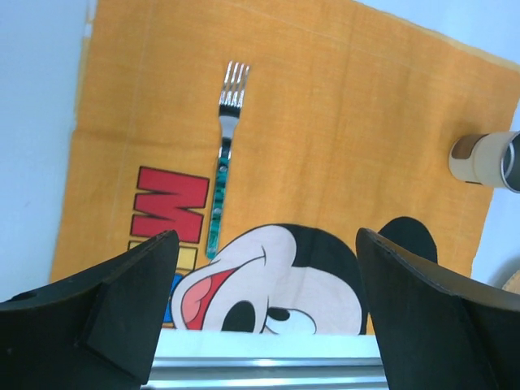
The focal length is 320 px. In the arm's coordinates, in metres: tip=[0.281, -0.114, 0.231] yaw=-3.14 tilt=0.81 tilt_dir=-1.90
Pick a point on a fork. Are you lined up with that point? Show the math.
Fork: pixel (221, 175)
Going straight down, the gripper lands at: (206, 191)
Gap right in the picture ≈ 0.016 m
Gap up in the picture ≈ 0.018 m
Picture right, in the arm's axes = (cos(yaw), sin(yaw)) = (cos(-3.14), sin(-3.14)) = (-1.000, -0.002)
Picture up, in the arm's axes = (-sin(yaw), cos(yaw)) = (0.002, -1.000)
Move = gap right × picture right + gap up × picture up = 0.016 × (-1.000, -0.002) + 0.018 × (0.002, -1.000) = (-0.016, -0.018) m
Target = tip + move = (0.281, -0.114) + (-0.016, -0.018) = (0.265, -0.132) m
Length of the move = √((-0.016)² + (-0.018)²) = 0.024 m
Lined up (within 0.02 m)? 0.024 ≥ 0.02, so no
